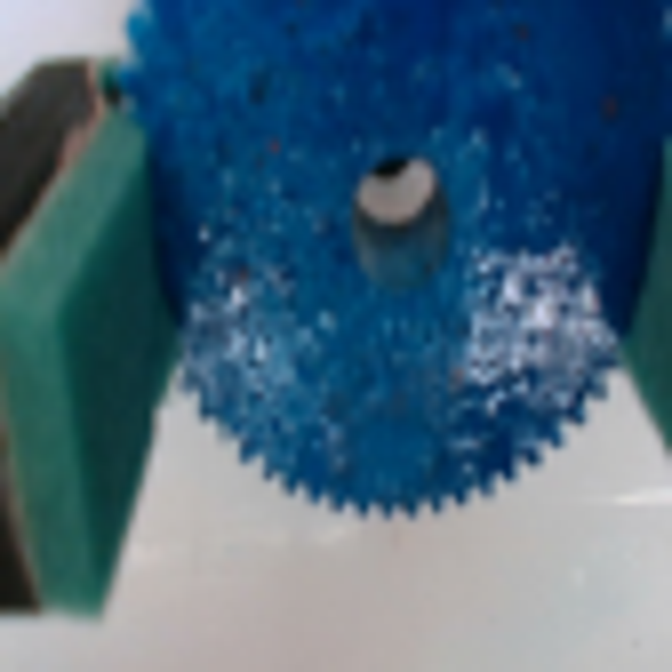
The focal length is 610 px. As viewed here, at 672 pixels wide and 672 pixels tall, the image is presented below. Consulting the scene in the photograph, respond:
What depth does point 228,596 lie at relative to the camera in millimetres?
349

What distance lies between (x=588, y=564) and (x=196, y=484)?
240 millimetres

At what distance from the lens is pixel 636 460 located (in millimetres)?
319

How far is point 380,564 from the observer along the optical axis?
1.093 feet

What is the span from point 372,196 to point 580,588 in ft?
0.895

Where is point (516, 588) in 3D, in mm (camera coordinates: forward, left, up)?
(344, -107, -154)

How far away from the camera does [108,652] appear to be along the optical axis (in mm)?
384

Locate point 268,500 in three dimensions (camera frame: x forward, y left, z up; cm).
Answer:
(32.3, 3.9, -9.0)

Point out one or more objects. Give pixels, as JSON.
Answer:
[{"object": "blue gear", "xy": [380, 300]}]

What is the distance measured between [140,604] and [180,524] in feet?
0.249

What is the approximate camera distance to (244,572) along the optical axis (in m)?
0.341

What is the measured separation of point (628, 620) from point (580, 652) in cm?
4.0

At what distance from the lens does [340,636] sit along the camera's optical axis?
354mm

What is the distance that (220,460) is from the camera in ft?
1.035

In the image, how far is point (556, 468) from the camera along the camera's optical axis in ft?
1.035
